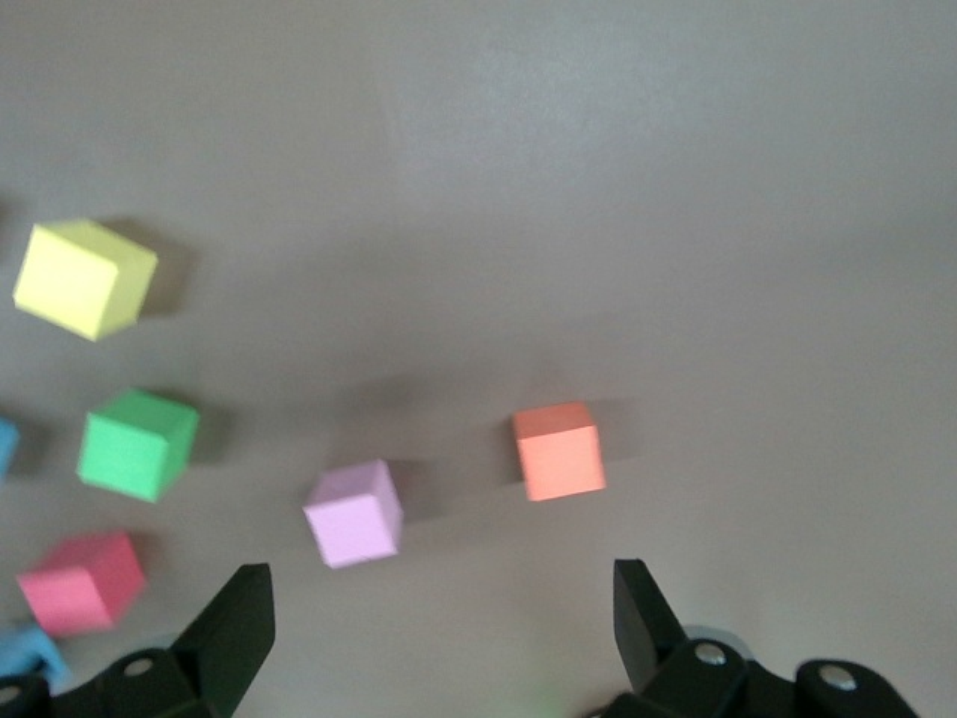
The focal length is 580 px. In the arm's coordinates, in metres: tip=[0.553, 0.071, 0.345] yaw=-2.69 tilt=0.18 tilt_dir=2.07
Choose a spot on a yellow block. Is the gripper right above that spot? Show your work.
Yellow block: at (84, 275)
Spot straight below the gripper: (460, 309)
Gap right in the picture ≈ -0.274 m
Gap up in the picture ≈ 0.044 m
Picture right, in the arm's axes = (cos(yaw), sin(yaw)) = (cos(-2.69), sin(-2.69)) = (-0.900, -0.436)
Picture up, in the arm's axes = (-sin(yaw), cos(yaw)) = (0.436, -0.900)
Move = gap right · picture right + gap up · picture up = -0.274 · (-0.900, -0.436) + 0.044 · (0.436, -0.900) = (0.266, 0.080) m
New position = tip + move = (0.553, 0.071) + (0.266, 0.080) = (0.819, 0.151) m
Distance to move = √(0.266² + 0.080²) = 0.278 m
Lined up (within 0.02 m)? 0.278 ≥ 0.02, so no
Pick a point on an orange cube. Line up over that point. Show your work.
Orange cube: at (557, 437)
Spot straight below the gripper: (460, 309)
Gap right in the picture ≈ 0.078 m
Gap up in the picture ≈ -0.097 m
Picture right, in the arm's axes = (cos(yaw), sin(yaw)) = (cos(-2.69), sin(-2.69)) = (-0.900, -0.436)
Picture up, in the arm's axes = (-sin(yaw), cos(yaw)) = (0.436, -0.900)
Move = gap right · picture right + gap up · picture up = 0.078 · (-0.900, -0.436) + (-0.097) · (0.436, -0.900) = (-0.112, 0.053) m
New position = tip + move = (0.553, 0.071) + (-0.112, 0.053) = (0.441, 0.124) m
Distance to move = √((-0.112)² + 0.053²) = 0.124 m
Lined up before the move (within 0.02 m)? 0.124 ≥ 0.02, so no
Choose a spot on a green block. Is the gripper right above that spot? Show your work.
Green block: at (138, 440)
Spot straight below the gripper: (460, 309)
Gap right in the picture ≈ -0.261 m
Gap up in the picture ≈ -0.089 m
Picture right, in the arm's axes = (cos(yaw), sin(yaw)) = (cos(-2.69), sin(-2.69)) = (-0.900, -0.436)
Picture up, in the arm's axes = (-sin(yaw), cos(yaw)) = (0.436, -0.900)
Move = gap right · picture right + gap up · picture up = -0.261 · (-0.900, -0.436) + (-0.089) · (0.436, -0.900) = (0.196, 0.194) m
New position = tip + move = (0.553, 0.071) + (0.196, 0.194) = (0.749, 0.265) m
Distance to move = √(0.196² + 0.194²) = 0.276 m
Lined up (within 0.02 m)? 0.276 ≥ 0.02, so no
